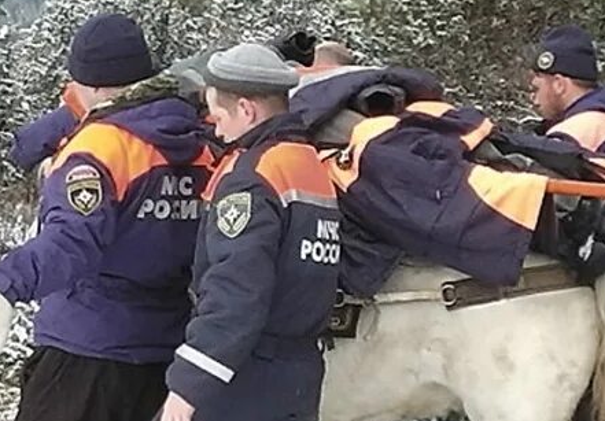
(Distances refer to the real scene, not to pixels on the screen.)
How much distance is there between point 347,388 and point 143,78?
1.30 metres

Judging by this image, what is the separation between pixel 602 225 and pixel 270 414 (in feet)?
4.83

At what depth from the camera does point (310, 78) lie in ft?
16.6

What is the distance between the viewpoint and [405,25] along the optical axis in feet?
32.9

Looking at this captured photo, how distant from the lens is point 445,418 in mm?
6228

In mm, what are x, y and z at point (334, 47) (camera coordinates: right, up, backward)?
(142, 731, -6280)

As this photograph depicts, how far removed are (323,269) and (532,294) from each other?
110cm

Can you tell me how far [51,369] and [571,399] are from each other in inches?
68.1

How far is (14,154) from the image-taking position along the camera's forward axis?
17.9 ft

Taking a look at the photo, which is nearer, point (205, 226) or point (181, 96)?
point (205, 226)

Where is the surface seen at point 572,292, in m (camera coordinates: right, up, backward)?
(0.92, -0.28, -4.73)

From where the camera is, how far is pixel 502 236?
14.9ft

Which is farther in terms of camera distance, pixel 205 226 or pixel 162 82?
pixel 162 82

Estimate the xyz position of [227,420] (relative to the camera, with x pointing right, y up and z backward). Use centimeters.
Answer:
(-21, -58, -381)

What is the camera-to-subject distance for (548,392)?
15.2 feet

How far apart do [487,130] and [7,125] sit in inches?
410

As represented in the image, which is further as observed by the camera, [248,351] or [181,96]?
[181,96]

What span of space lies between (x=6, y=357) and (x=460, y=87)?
13.2 feet

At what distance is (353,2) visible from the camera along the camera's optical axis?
399 inches

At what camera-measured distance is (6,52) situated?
15202 millimetres

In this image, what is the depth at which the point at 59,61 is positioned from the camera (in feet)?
52.2
